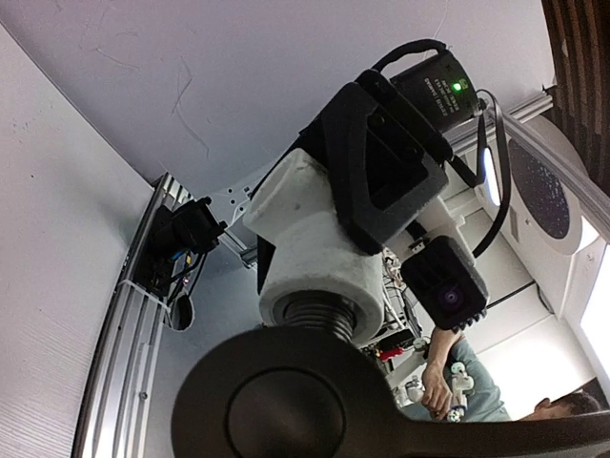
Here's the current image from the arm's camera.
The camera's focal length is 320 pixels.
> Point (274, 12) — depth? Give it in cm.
48.5 cm
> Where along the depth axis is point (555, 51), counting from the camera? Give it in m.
1.525 m
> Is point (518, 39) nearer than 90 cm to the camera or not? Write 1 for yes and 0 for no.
1
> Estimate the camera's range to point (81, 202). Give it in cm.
45.8 cm
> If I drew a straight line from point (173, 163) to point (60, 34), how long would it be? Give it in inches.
14.9 in
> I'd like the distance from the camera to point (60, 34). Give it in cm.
43.7 cm
